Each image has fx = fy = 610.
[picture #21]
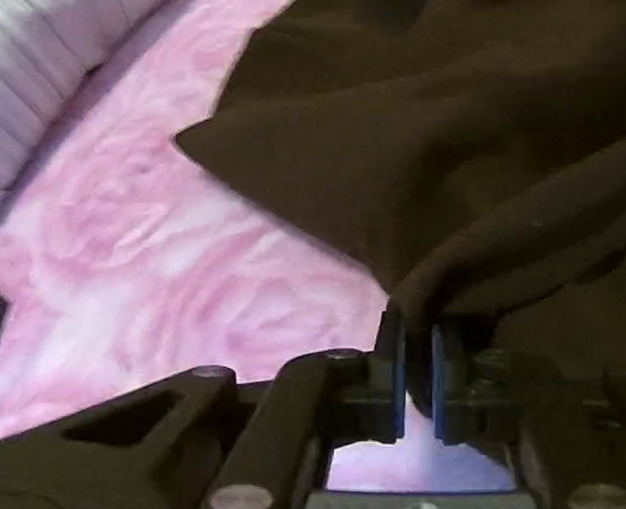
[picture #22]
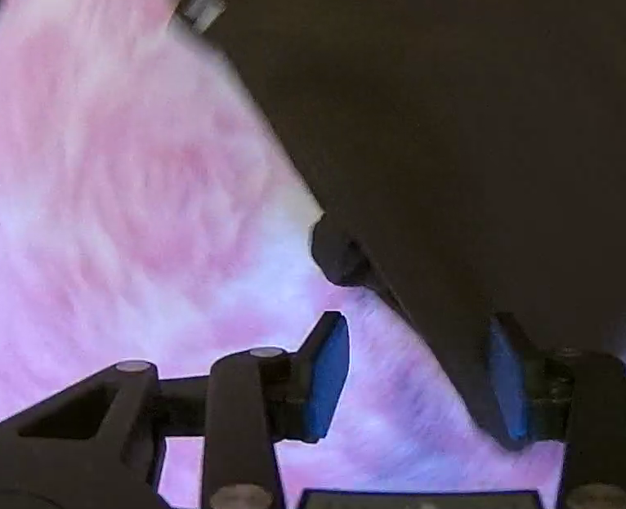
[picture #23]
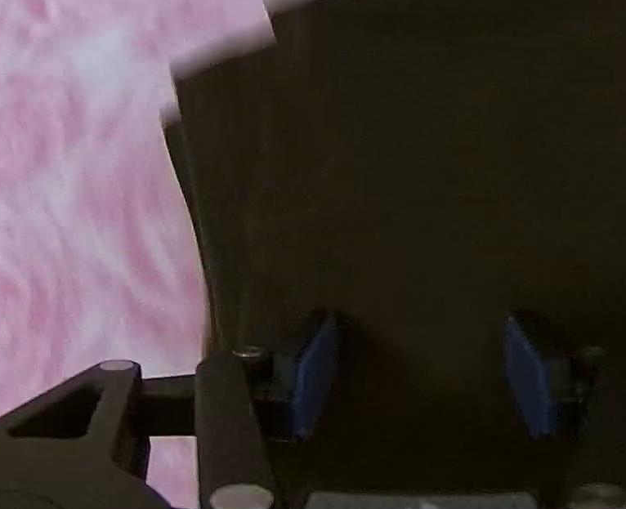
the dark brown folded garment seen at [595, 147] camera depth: 15.8 cm
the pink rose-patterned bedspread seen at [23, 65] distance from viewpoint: 28.7 cm
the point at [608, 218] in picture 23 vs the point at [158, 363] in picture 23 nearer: the point at [608, 218] in picture 23
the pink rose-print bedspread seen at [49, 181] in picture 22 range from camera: 31.6 cm
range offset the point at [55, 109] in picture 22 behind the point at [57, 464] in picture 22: 25.7 cm
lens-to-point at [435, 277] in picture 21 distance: 15.7 cm
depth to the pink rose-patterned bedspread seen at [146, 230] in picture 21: 26.5 cm
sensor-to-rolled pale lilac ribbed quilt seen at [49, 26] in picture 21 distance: 30.7 cm
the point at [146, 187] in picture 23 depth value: 22.9 cm
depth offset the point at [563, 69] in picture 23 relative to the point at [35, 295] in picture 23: -6.1 cm
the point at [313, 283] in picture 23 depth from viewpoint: 17.6 cm
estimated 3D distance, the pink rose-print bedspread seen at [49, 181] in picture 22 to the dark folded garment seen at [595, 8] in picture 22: 28.4 cm
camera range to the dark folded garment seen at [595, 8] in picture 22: 18.4 cm
